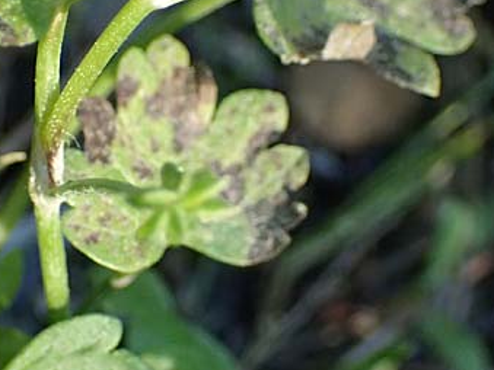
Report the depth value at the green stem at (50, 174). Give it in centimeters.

10.4 cm from the camera.

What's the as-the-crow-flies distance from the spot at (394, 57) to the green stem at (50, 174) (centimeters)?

They're about 3.0 cm apart.

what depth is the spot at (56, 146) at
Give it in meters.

That's 0.102 m.

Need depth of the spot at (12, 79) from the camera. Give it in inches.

The spot at (12, 79) sits about 6.2 in away.

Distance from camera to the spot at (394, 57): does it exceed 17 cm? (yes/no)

No.

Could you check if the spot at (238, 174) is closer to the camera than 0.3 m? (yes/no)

Yes.

